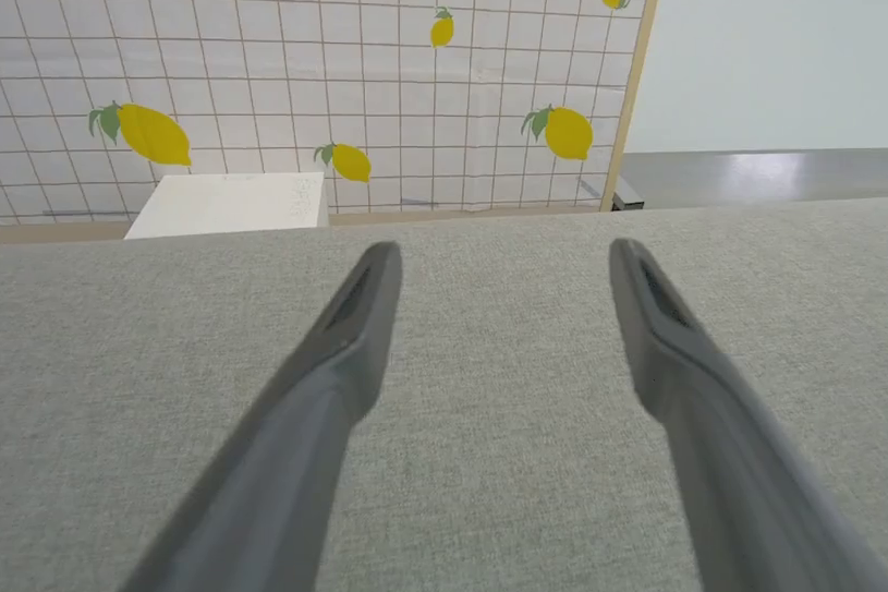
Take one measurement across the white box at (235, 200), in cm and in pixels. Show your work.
Real size ~ 23.4 cm
Opposite edges: (143, 207), (322, 195)
Size in the image = sqrt((322 - 143)**2 + (207 - 195)**2) = 179 px
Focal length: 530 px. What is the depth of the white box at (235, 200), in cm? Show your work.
Depth = focal length * real size / size in the image = 530 * 23.4 / 179 = 69.3 cm
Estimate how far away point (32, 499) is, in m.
0.160
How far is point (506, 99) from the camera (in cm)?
80.0
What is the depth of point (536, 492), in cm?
17.3
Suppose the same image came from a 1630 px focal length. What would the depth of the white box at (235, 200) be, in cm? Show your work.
Depth = focal length * real size / size in the image = 1630 * 23.4 / 179 = 213.1 cm
